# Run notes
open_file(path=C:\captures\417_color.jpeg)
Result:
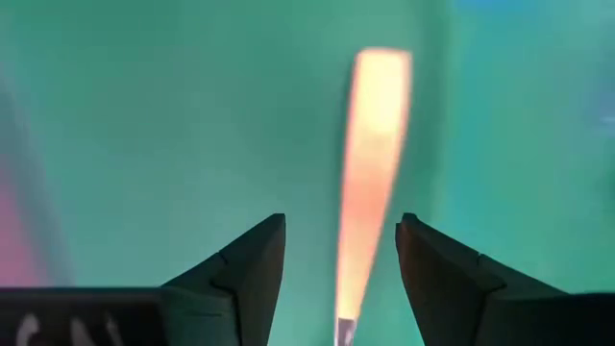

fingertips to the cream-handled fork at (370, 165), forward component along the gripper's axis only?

22 millimeters.

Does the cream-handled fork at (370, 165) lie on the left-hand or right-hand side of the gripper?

Right.

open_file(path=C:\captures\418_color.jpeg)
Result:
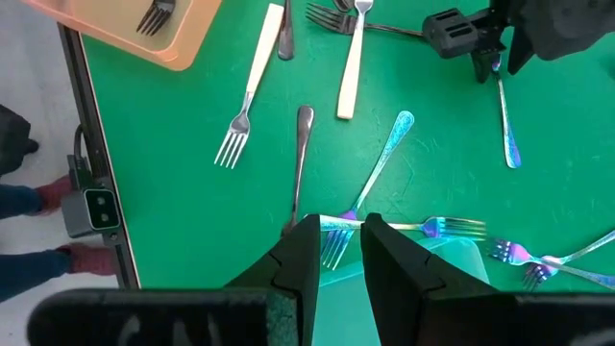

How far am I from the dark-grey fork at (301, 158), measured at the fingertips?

260 millimeters.

